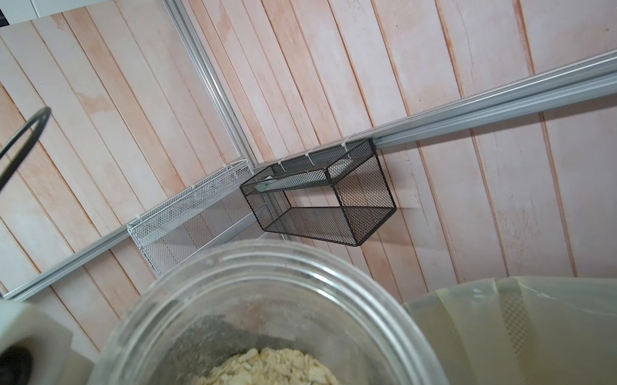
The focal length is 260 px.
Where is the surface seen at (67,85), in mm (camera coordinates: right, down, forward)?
(-575, -240, 546)

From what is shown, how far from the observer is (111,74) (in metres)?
0.602

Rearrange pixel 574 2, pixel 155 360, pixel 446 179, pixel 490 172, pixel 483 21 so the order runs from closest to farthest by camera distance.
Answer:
1. pixel 155 360
2. pixel 574 2
3. pixel 483 21
4. pixel 490 172
5. pixel 446 179

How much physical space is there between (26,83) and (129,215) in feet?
1.145

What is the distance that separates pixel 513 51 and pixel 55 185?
84.4 cm

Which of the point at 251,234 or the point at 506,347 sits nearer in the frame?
the point at 506,347

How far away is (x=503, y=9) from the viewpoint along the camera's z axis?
0.334 meters

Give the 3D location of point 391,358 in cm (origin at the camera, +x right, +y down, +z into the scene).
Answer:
(2.0, 3.9, 6.7)

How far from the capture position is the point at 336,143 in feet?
1.646

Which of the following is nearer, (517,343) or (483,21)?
(517,343)

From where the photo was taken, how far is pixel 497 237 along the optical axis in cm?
45.3

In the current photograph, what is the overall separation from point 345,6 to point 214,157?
1.612ft

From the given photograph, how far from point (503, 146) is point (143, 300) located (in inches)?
17.67

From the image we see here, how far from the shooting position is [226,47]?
0.660 metres

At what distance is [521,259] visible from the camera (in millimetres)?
451

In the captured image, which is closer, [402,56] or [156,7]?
[402,56]

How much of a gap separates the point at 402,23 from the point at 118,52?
66.3 centimetres

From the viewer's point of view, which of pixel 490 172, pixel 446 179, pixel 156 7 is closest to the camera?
pixel 490 172

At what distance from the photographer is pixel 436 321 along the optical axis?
0.764 ft

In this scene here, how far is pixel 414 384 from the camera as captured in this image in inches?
2.55

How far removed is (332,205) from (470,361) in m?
0.434

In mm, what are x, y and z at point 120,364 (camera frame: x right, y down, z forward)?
(-47, 40, 57)

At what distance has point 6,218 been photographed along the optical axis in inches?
18.31
